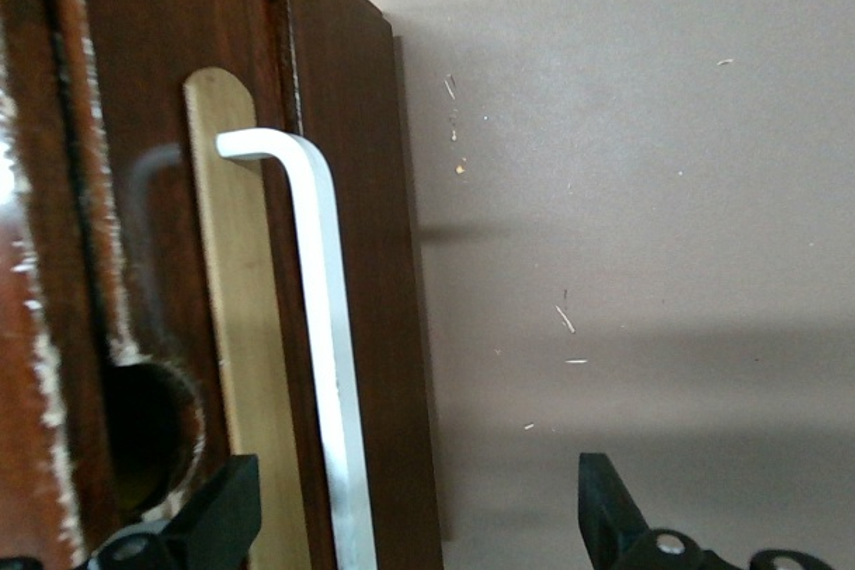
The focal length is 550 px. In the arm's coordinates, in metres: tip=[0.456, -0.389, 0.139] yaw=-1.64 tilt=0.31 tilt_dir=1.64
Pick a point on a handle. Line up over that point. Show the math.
Handle: pixel (330, 340)
Where the gripper would land: (516, 337)
Offset right in the image ≈ -0.027 m
Offset up in the image ≈ 0.039 m
Image right, in the arm's axes = (cos(yaw), sin(yaw)) = (cos(-1.64), sin(-1.64)) = (-0.069, -0.998)
Image up, in the arm's axes = (-sin(yaw), cos(yaw)) = (0.998, -0.069)
Move = offset right · image right + offset up · image up = -0.027 · (-0.069, -0.998) + 0.039 · (0.998, -0.069) = (0.041, 0.024) m
Goal = tip + move = (0.456, -0.389) + (0.041, 0.024) = (0.497, -0.365) m
Length of the move = √(0.041² + 0.024²) = 0.048 m
Lined up before moving (within 0.02 m)? 0.048 ≥ 0.02, so no
